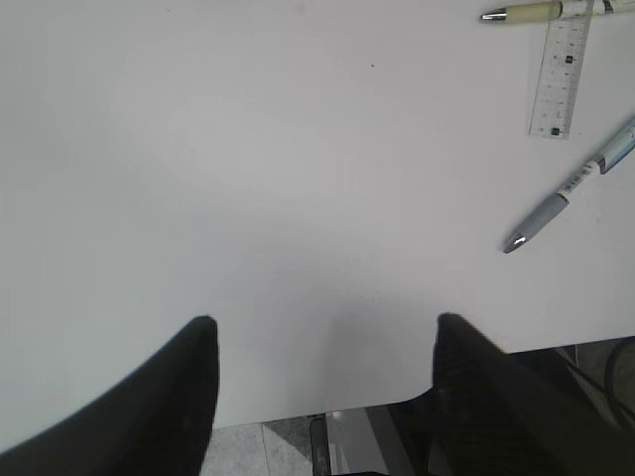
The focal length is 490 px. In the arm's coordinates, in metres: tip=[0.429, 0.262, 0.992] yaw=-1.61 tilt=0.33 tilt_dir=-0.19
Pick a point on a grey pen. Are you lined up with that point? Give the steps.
Grey pen: at (622, 144)
Where the gripper would land: (305, 254)
Gap right in the image ≈ 0.225 m
Gap up in the image ≈ 0.081 m
Image right, in the arm's axes = (cos(yaw), sin(yaw)) = (cos(-1.61), sin(-1.61)) = (-0.039, -0.999)
Image up, in the arm's axes = (-sin(yaw), cos(yaw)) = (0.999, -0.039)
Move = gap right × image right + gap up × image up = 0.225 × (-0.039, -0.999) + 0.081 × (0.999, -0.039) = (0.072, -0.228) m
Target = tip + move = (0.429, 0.262) + (0.072, -0.228) = (0.501, 0.034) m
Distance to move = √(0.072² + (-0.228)²) = 0.239 m
Lined up (within 0.02 m)? 0.239 ≥ 0.02, so no
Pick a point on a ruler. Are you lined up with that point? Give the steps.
Ruler: at (566, 44)
Where the gripper would land: (305, 254)
Gap right in the image ≈ 0.184 m
Gap up in the image ≈ 0.152 m
Image right, in the arm's axes = (cos(yaw), sin(yaw)) = (cos(-1.61), sin(-1.61)) = (-0.039, -0.999)
Image up, in the arm's axes = (-sin(yaw), cos(yaw)) = (0.999, -0.039)
Move = gap right × image right + gap up × image up = 0.184 × (-0.039, -0.999) + 0.152 × (0.999, -0.039) = (0.145, -0.190) m
Target = tip + move = (0.429, 0.262) + (0.145, -0.190) = (0.574, 0.072) m
Distance to move = √(0.145² + (-0.190)²) = 0.239 m
Lined up (within 0.02 m)? 0.239 ≥ 0.02, so no
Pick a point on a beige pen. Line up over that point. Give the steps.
Beige pen: at (503, 15)
Where the gripper would land: (305, 254)
Gap right in the image ≈ 0.136 m
Gap up in the image ≈ 0.168 m
Image right, in the arm's axes = (cos(yaw), sin(yaw)) = (cos(-1.61), sin(-1.61)) = (-0.039, -0.999)
Image up, in the arm's axes = (-sin(yaw), cos(yaw)) = (0.999, -0.039)
Move = gap right × image right + gap up × image up = 0.136 × (-0.039, -0.999) + 0.168 × (0.999, -0.039) = (0.163, -0.142) m
Target = tip + move = (0.429, 0.262) + (0.163, -0.142) = (0.592, 0.120) m
Distance to move = √(0.163² + (-0.142)²) = 0.216 m
Lined up to begin with (within 0.02 m)? 0.216 ≥ 0.02, so no
